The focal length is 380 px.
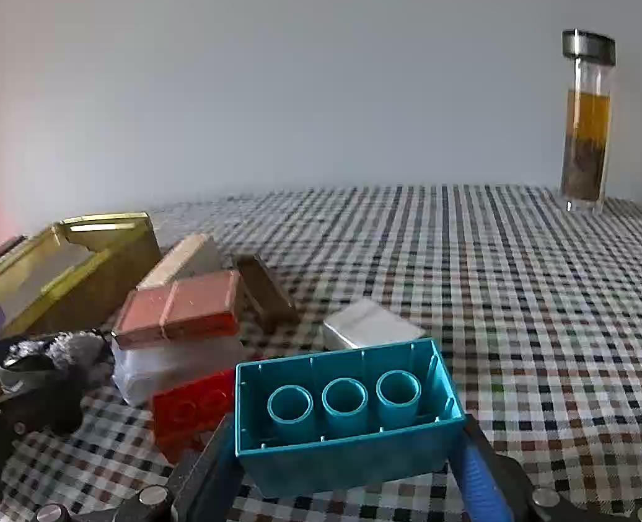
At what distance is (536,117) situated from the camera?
357mm

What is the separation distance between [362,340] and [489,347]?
7.0 centimetres

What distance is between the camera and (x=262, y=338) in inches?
8.33

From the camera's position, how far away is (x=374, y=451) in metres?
0.09

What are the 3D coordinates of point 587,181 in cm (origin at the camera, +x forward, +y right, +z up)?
(31.5, 26.8, 9.3)

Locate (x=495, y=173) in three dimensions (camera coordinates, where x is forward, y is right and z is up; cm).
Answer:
(40.2, 19.8, 10.7)

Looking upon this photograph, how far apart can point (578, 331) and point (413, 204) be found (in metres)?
0.23

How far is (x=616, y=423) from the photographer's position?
120 millimetres

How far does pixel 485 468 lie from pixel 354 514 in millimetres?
61

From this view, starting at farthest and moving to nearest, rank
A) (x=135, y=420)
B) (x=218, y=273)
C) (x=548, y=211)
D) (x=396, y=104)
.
1. (x=396, y=104)
2. (x=548, y=211)
3. (x=218, y=273)
4. (x=135, y=420)

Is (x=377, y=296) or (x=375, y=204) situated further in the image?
(x=375, y=204)

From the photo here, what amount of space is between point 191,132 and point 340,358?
43.5 cm

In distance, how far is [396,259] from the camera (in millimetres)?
275

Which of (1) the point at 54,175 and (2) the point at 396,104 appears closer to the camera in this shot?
(2) the point at 396,104

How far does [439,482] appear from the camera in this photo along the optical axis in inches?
4.64

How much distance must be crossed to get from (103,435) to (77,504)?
4.2cm

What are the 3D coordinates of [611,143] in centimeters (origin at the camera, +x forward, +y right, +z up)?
(34.2, 33.8, 15.7)

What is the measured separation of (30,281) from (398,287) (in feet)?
1.06

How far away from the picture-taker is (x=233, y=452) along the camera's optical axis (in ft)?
0.31

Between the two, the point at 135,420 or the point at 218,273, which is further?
the point at 218,273

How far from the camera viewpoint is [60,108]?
0.45m

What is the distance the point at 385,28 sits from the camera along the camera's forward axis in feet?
1.15

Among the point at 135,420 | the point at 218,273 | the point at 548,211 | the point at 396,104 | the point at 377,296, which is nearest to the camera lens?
the point at 135,420
